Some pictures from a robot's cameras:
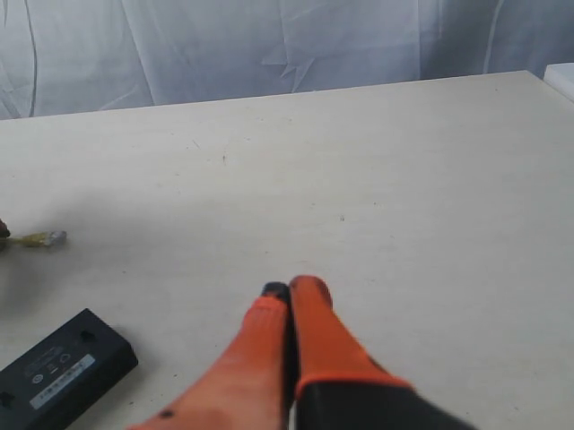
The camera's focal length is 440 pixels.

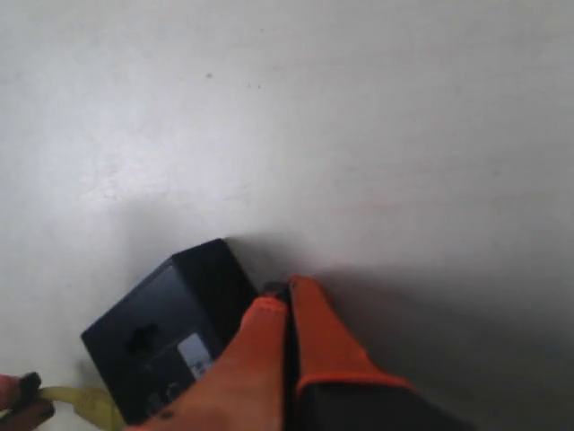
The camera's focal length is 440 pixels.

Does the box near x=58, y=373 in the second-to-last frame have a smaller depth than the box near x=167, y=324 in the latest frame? Nope.
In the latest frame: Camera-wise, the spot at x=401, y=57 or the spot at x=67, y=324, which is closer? The spot at x=401, y=57.
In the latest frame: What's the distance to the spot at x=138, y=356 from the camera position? 0.126 m.
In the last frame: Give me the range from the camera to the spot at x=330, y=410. 0.063 m.
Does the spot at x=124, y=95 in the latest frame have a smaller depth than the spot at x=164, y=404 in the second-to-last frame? Yep.
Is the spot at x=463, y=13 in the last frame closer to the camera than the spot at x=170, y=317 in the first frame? Yep.
